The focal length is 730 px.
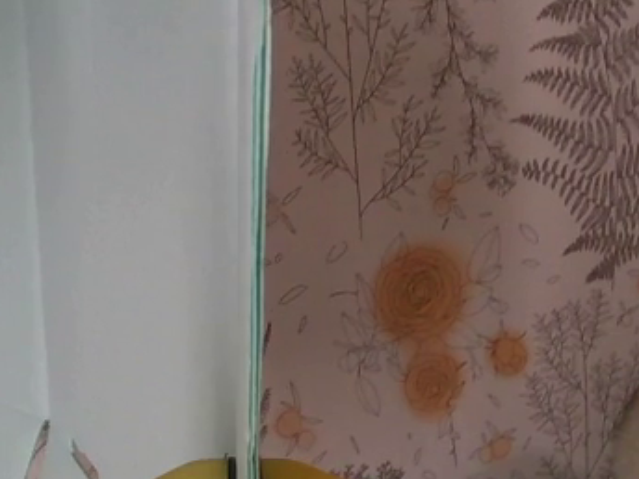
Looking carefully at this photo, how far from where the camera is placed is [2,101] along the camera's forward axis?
0.174 metres

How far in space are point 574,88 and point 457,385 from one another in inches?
5.49

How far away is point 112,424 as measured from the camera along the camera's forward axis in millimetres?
142

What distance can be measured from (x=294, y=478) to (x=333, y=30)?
0.223 metres

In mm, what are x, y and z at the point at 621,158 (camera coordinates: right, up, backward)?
(135, 37, -343)

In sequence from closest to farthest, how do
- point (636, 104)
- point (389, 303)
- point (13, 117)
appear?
point (13, 117)
point (389, 303)
point (636, 104)

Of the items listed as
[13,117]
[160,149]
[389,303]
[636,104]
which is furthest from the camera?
[636,104]

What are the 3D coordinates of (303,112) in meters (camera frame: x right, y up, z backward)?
(-0.007, 0.049, -0.282)

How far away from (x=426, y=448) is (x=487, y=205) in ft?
0.366

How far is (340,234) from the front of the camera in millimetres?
297

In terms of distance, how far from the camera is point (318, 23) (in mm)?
277

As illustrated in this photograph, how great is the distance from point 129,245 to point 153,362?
0.021 m

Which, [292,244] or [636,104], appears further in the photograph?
[636,104]

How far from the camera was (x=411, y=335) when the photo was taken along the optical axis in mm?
319

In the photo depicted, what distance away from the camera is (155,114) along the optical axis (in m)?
0.109

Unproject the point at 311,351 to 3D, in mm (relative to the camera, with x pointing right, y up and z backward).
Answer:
(-4, -46, -302)

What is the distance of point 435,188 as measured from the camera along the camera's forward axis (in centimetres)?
31.0

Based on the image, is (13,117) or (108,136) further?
(13,117)

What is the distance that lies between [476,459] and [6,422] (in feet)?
0.746

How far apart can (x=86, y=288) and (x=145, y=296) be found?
0.033 metres

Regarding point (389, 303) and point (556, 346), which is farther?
point (556, 346)

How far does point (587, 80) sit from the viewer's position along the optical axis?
328 mm

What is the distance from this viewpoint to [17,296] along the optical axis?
7.13 inches
